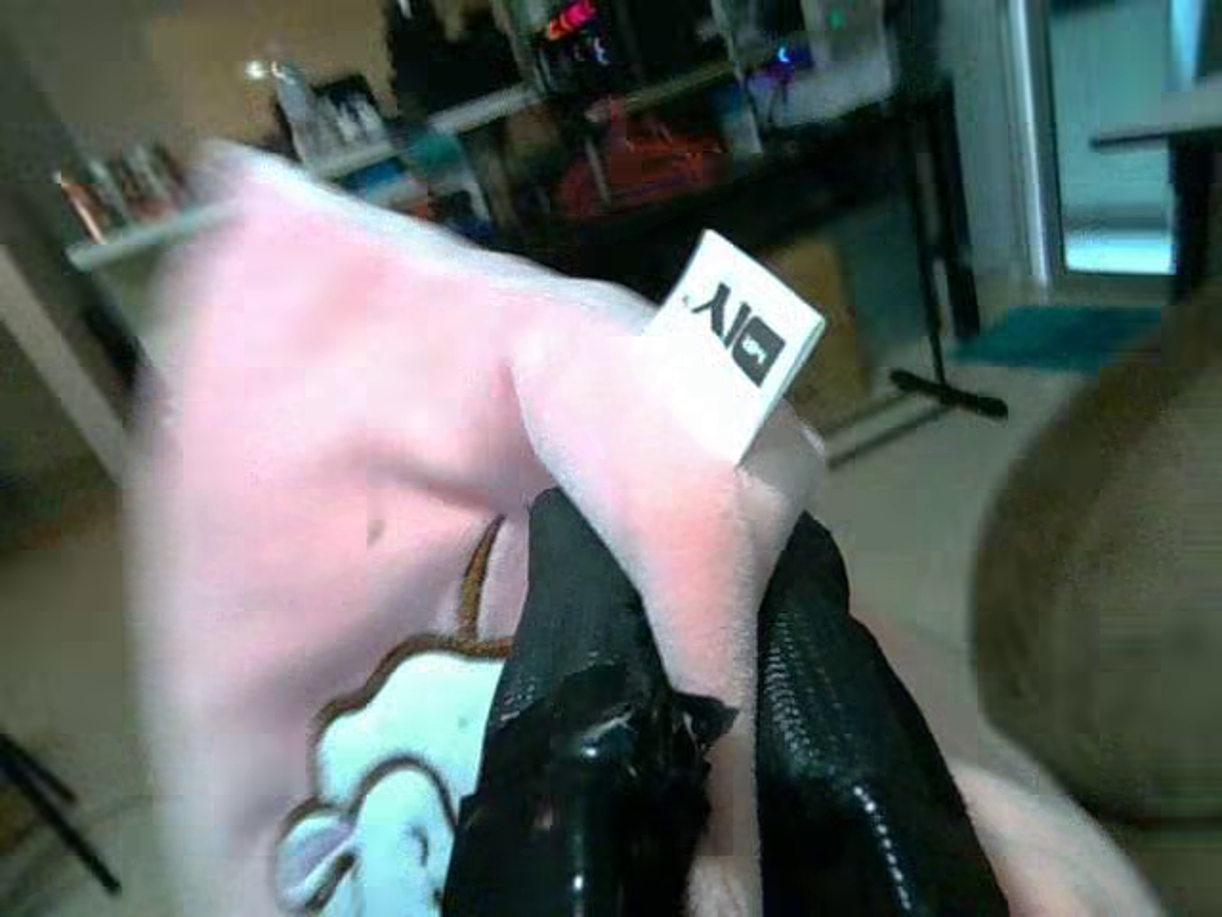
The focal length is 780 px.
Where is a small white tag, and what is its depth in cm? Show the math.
Location: (732, 335)
Edges: (678, 414), (769, 273)
Size in pixels = √((769 − 678)² + (414 − 273)²) = 168 px
Physical size ≈ 1.6 cm
Distance = focal length × physical size ÷ size in pixels = 780 × 1.6 ÷ 168 = 7.4 cm
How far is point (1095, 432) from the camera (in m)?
0.524
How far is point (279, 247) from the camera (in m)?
0.147
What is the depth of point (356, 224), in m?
0.144
